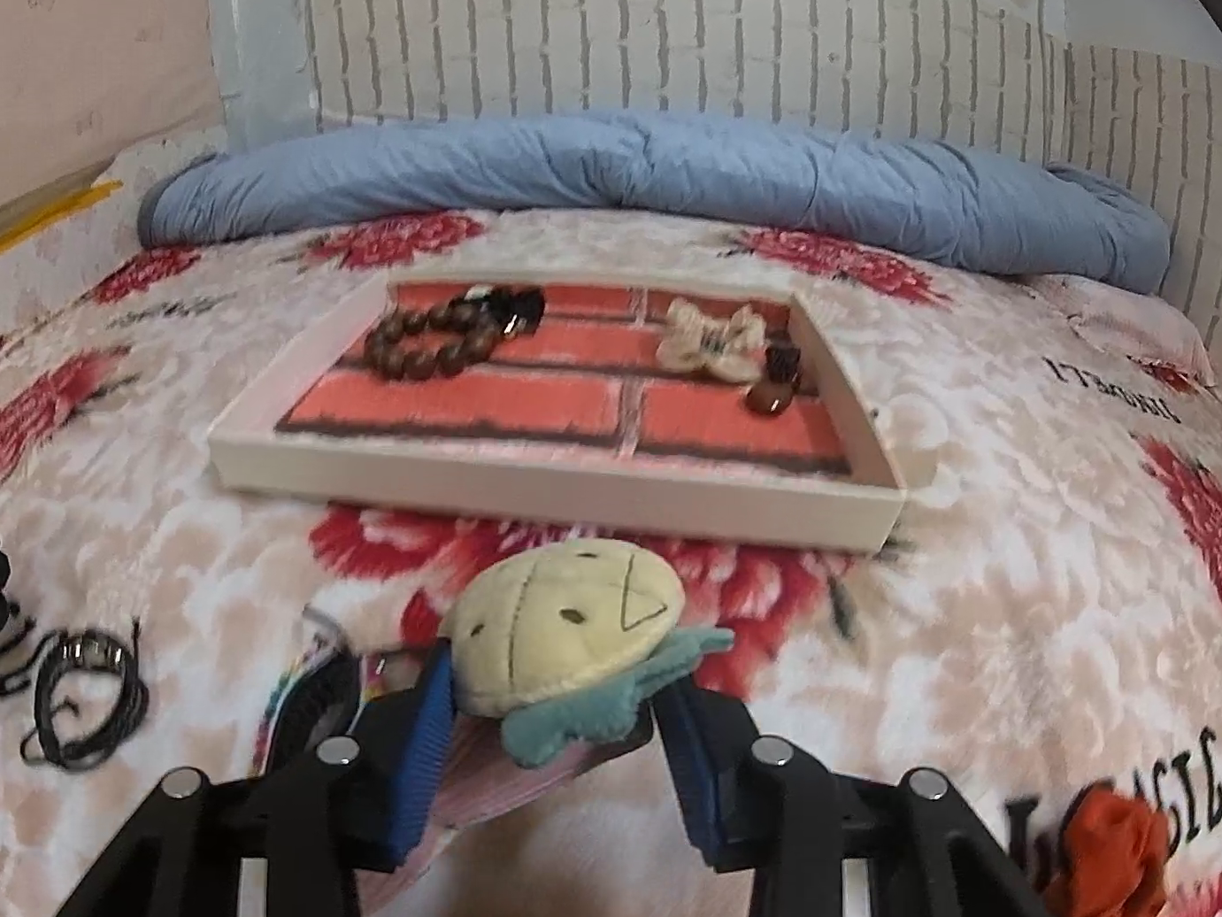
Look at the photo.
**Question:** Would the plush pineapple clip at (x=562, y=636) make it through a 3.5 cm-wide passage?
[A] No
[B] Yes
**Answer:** [A] No

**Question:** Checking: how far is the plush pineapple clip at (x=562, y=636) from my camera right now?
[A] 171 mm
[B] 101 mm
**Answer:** [B] 101 mm

